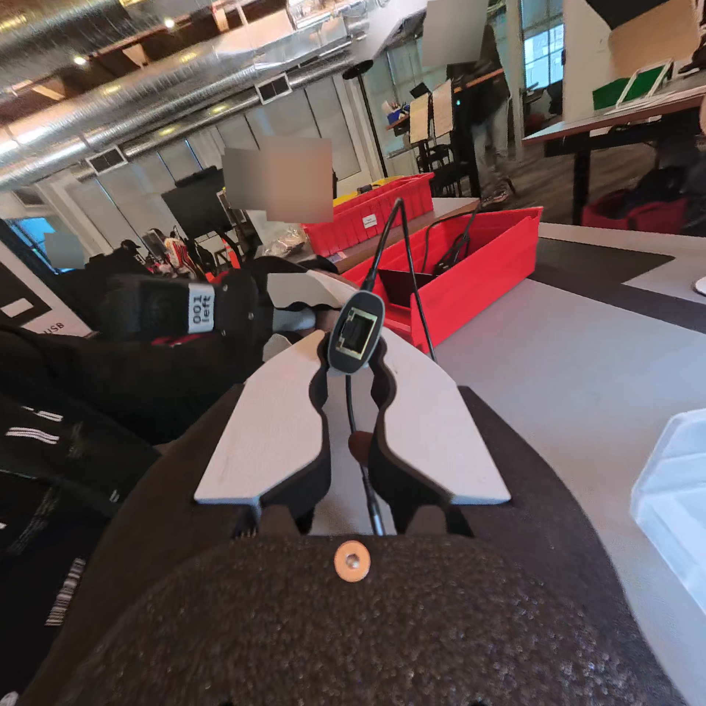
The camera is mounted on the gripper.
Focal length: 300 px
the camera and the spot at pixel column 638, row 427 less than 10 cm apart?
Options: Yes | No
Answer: No
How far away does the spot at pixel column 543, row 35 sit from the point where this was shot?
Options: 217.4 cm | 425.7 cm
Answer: 425.7 cm
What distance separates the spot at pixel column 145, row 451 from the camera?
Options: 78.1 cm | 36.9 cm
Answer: 36.9 cm
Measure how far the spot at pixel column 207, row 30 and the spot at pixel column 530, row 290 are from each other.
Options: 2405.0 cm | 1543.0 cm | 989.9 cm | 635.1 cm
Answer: 635.1 cm
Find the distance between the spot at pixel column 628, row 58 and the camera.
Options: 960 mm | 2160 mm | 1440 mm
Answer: 1440 mm
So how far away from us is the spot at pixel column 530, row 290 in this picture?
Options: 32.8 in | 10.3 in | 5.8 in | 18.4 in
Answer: 18.4 in
